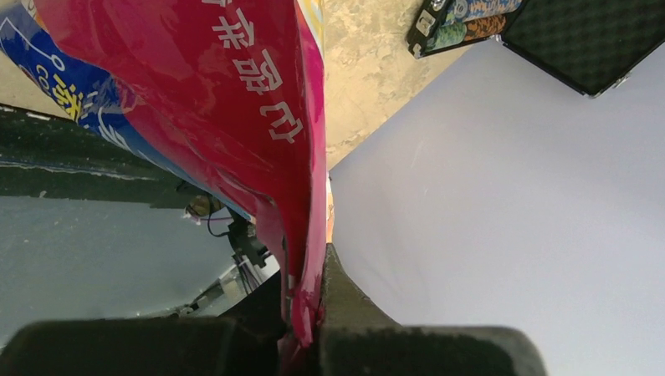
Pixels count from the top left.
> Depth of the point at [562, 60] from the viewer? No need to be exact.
62 centimetres
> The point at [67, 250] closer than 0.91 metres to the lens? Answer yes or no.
yes
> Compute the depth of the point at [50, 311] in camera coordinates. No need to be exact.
62 centimetres
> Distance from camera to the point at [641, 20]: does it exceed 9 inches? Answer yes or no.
yes
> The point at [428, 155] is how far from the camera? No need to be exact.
76 centimetres
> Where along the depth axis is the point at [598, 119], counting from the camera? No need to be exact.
64 centimetres
